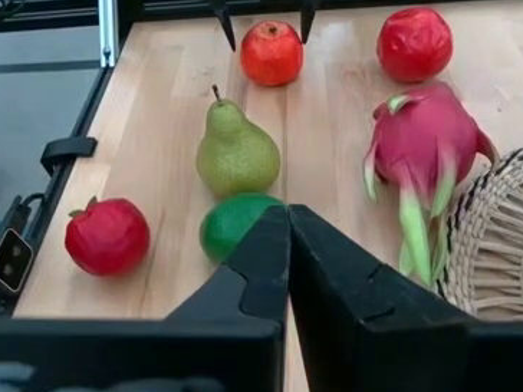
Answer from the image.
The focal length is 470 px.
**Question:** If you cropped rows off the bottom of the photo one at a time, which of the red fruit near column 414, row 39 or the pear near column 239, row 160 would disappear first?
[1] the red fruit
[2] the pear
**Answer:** [2] the pear

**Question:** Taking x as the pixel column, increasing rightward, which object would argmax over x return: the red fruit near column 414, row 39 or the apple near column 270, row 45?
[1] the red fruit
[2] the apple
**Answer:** [1] the red fruit

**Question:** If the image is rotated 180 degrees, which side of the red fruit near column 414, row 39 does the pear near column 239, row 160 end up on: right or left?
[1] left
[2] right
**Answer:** [2] right

